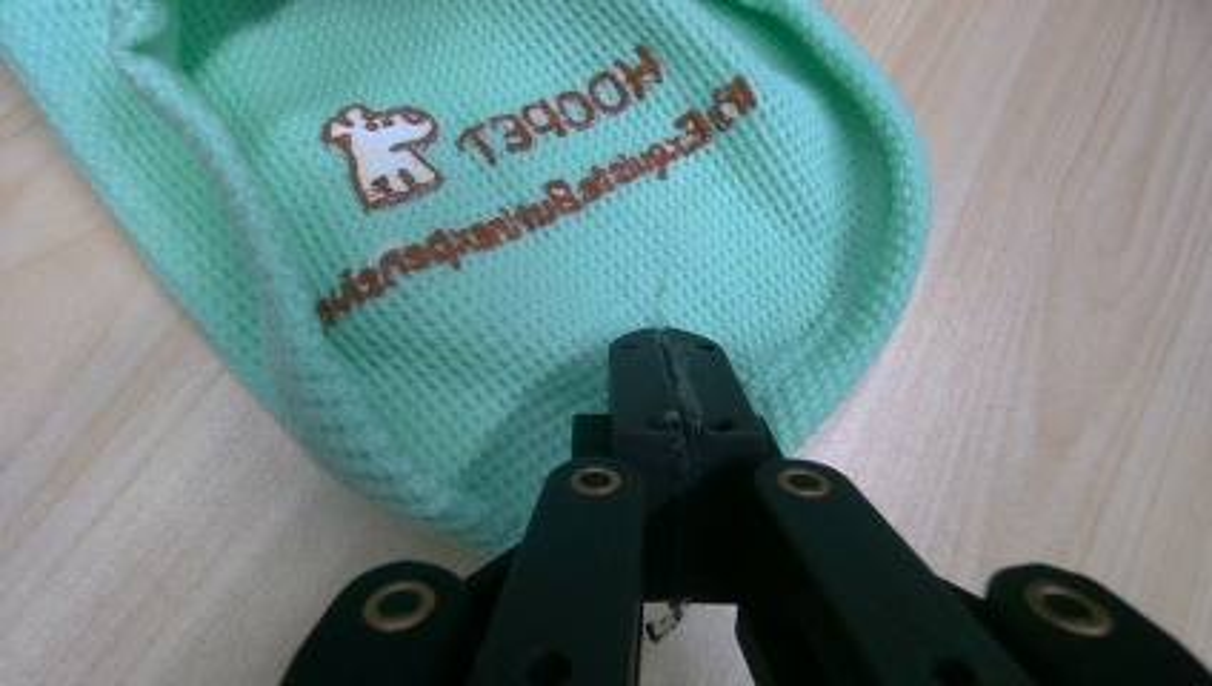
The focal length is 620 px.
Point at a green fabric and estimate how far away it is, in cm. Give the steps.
Location: (684, 190)
Edges: (158, 274), (913, 274)
Size in the image = 913 - 158 = 755 px
True size ≈ 12.2 cm
Depth = focal length × true size / size in the image = 620 × 12.2 / 755 = 10.0 cm
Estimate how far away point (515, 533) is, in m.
0.09
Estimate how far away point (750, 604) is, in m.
0.07
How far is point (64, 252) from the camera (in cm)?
10.6
